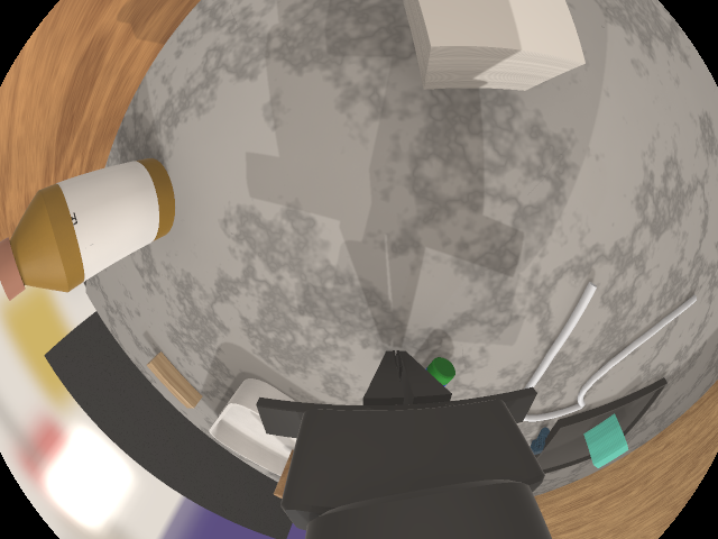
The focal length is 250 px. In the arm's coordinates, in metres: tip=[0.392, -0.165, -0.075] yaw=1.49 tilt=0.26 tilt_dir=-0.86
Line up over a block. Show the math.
Block: pixel (174, 381)
Going straight down, the gripper lands at: (395, 351)
Gap right in the picture ≈ -0.257 m
Gap up in the picture ≈ -0.118 m
Picture right, in the arm's axes = (cos(yaw), sin(yaw)) = (cos(1.49), sin(1.49)) = (0.081, 0.997)
Picture up, in the arm's axes = (-sin(yaw), cos(yaw)) = (-0.997, 0.081)
Move = gap right × picture right + gap up × picture up = -0.257 × (0.081, 0.997) + (-0.118) × (-0.997, 0.081) = (0.097, -0.266) m
Target = tip + move = (0.392, -0.165) + (0.097, -0.266) = (0.489, -0.431) m
Length of the move = √(0.097² + (-0.266)²) = 0.283 m
Lined up already (within 0.02 m)? 0.283 ≥ 0.02, so no
